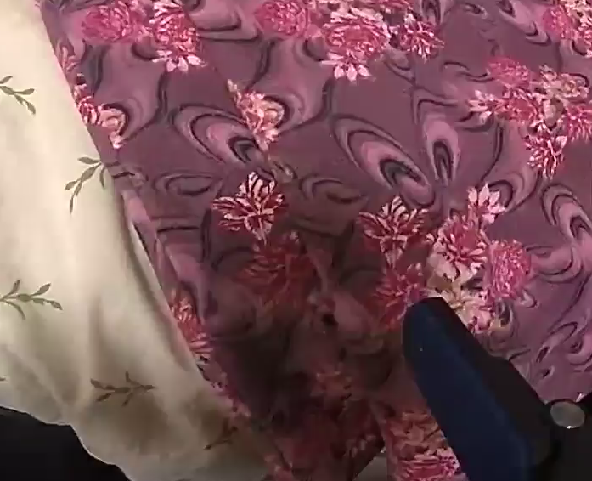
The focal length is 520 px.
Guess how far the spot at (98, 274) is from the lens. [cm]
15.1
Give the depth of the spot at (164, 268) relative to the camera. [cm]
14.8
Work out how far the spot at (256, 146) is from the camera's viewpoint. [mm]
159
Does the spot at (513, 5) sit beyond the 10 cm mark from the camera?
Yes.
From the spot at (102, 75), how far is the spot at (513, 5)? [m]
0.181
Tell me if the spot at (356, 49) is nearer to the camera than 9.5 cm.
No.
